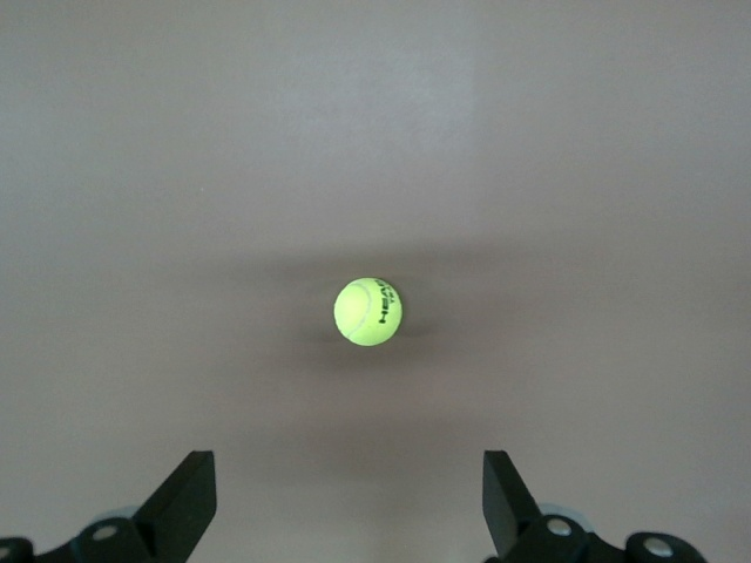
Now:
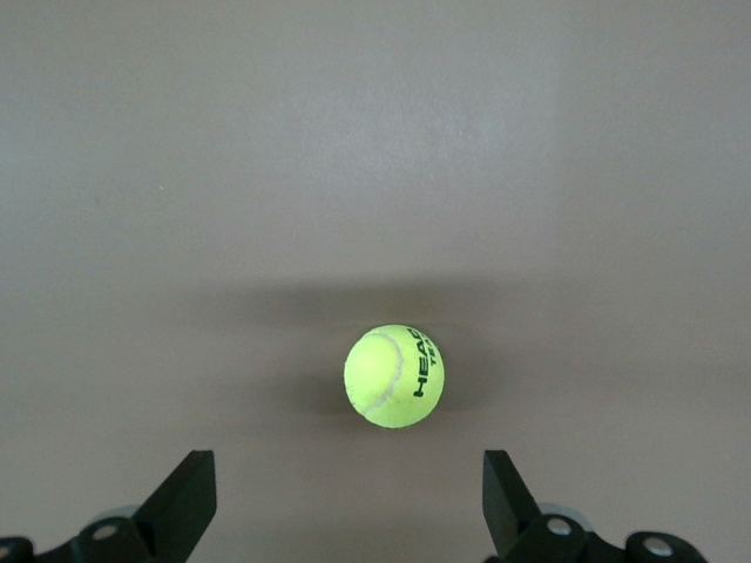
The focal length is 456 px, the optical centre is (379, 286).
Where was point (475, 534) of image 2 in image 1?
[432, 421]
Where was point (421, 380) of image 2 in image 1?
[384, 312]
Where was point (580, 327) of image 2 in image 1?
[496, 275]
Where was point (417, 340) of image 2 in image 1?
[381, 287]
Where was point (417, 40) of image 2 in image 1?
[373, 80]
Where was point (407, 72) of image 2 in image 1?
[368, 102]
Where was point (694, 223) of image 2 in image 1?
[571, 199]
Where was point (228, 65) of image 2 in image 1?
[243, 102]
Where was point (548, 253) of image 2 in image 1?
[471, 224]
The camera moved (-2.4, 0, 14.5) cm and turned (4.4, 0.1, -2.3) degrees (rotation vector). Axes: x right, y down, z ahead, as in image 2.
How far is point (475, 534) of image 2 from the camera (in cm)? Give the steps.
Same point in image 1: (432, 421)
Lens distortion: small
Corrected for the turn = (432, 421) rotated by (-4.4, -0.1, 2.3) degrees = (426, 462)
Parallax in y = 462 - 534 = -72 px
Pixels from centre = 462 - 286 = 176 px
Depth = (focal length * move down - pixels from centre * move ahead) / parallax = (456 * 0 - 176 * 14.5) / (-72) = (0 - 2552) / (-72) = -2552 / (-72) = 35.4 cm
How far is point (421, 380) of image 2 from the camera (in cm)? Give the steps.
Same point in image 1: (384, 312)
Lens distortion: small
Corrected for the turn = (384, 312) rotated by (-4.4, -0.1, 2.3) degrees = (381, 348)
Parallax in x = 381 - 421 = -40 px
Pixels from centre = 381 - 379 = 2 px
Depth = (focal length * move right - pixels from centre * move ahead) / parallax = (456 * (-2.4) - 2 * 14.5) / (-40) = (-1094.4 - 29) / (-40) = -1123.4 / (-40) = 28.1 cm
